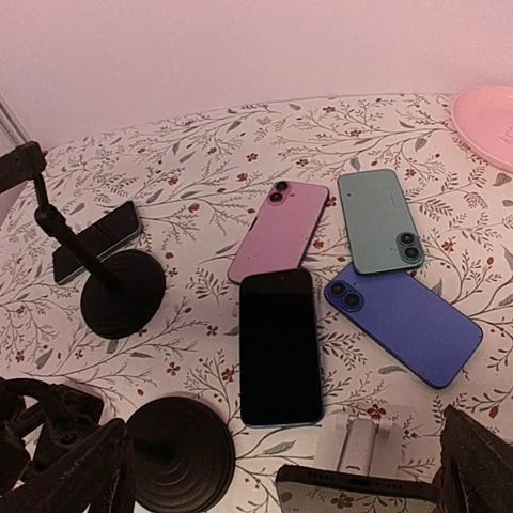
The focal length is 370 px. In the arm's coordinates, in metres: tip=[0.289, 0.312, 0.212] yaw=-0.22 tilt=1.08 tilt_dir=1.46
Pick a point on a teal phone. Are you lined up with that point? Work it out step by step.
Teal phone: at (382, 230)
Where the gripper would land if it went straight down: (338, 467)
Gap right in the picture ≈ 0.065 m
Gap up in the picture ≈ 0.218 m
Picture right, in the arm's axes = (cos(yaw), sin(yaw)) = (cos(-0.22), sin(-0.22)) = (0.976, -0.218)
Picture up, in the arm's axes = (-sin(yaw), cos(yaw)) = (0.218, 0.976)
Move = gap right · picture right + gap up · picture up = 0.065 · (0.976, -0.218) + 0.218 · (0.218, 0.976) = (0.111, 0.199) m
Target = tip + move = (0.289, 0.312) + (0.111, 0.199) = (0.400, 0.511) m
Distance to move = √(0.111² + 0.199²) = 0.228 m
Lined up (within 0.02 m)? 0.228 ≥ 0.02, so no
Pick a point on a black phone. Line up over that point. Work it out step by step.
Black phone: at (277, 337)
Where the gripper would land if it went straight down: (338, 467)
Gap right in the picture ≈ -0.044 m
Gap up in the picture ≈ 0.116 m
Picture right, in the arm's axes = (cos(yaw), sin(yaw)) = (cos(-0.22), sin(-0.22)) = (0.976, -0.218)
Picture up, in the arm's axes = (-sin(yaw), cos(yaw)) = (0.218, 0.976)
Move = gap right · picture right + gap up · picture up = -0.044 · (0.976, -0.218) + 0.116 · (0.218, 0.976) = (-0.018, 0.123) m
Target = tip + move = (0.289, 0.312) + (-0.018, 0.123) = (0.271, 0.435) m
Distance to move = √((-0.018)² + 0.123²) = 0.124 m
Lined up already (within 0.02 m)? 0.124 ≥ 0.02, so no
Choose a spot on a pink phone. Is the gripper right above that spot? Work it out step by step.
Pink phone: at (275, 245)
Where the gripper would land if it went straight down: (338, 467)
Gap right in the picture ≈ -0.047 m
Gap up in the picture ≈ 0.221 m
Picture right, in the arm's axes = (cos(yaw), sin(yaw)) = (cos(-0.22), sin(-0.22)) = (0.976, -0.218)
Picture up, in the arm's axes = (-sin(yaw), cos(yaw)) = (0.218, 0.976)
Move = gap right · picture right + gap up · picture up = -0.047 · (0.976, -0.218) + 0.221 · (0.218, 0.976) = (0.002, 0.226) m
Target = tip + move = (0.289, 0.312) + (0.002, 0.226) = (0.291, 0.538) m
Distance to move = √(0.002² + 0.226²) = 0.226 m
Lined up (within 0.02 m)? 0.226 ≥ 0.02, so no
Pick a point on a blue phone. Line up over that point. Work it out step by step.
Blue phone: at (420, 328)
Where the gripper would land if it went straight down: (338, 467)
Gap right in the picture ≈ 0.082 m
Gap up in the picture ≈ 0.111 m
Picture right, in the arm's axes = (cos(yaw), sin(yaw)) = (cos(-0.22), sin(-0.22)) = (0.976, -0.218)
Picture up, in the arm's axes = (-sin(yaw), cos(yaw)) = (0.218, 0.976)
Move = gap right · picture right + gap up · picture up = 0.082 · (0.976, -0.218) + 0.111 · (0.218, 0.976) = (0.104, 0.090) m
Target = tip + move = (0.289, 0.312) + (0.104, 0.090) = (0.393, 0.402) m
Distance to move = √(0.104² + 0.090²) = 0.138 m
Lined up already (within 0.02 m)? 0.138 ≥ 0.02, so no
